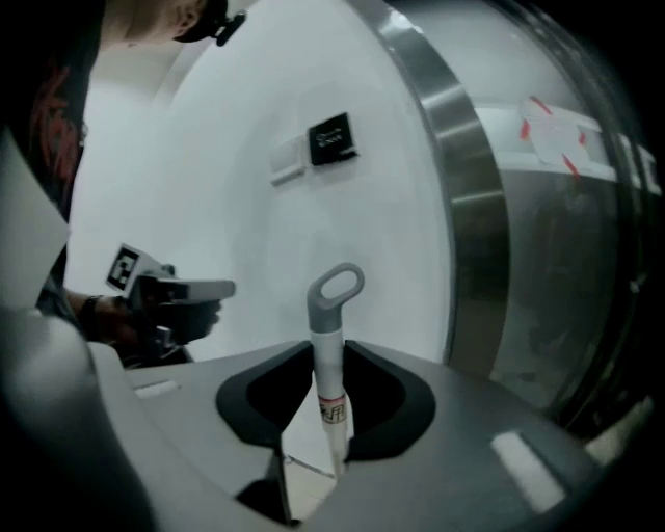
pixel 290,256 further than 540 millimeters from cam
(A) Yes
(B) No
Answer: (B)
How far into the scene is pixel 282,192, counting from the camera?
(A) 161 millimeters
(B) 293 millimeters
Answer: (B)
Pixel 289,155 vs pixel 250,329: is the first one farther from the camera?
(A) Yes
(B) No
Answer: (B)
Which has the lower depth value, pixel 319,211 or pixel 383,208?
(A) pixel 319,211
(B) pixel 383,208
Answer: (B)
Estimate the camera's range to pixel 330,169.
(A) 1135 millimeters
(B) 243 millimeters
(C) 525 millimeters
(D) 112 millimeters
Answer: (B)
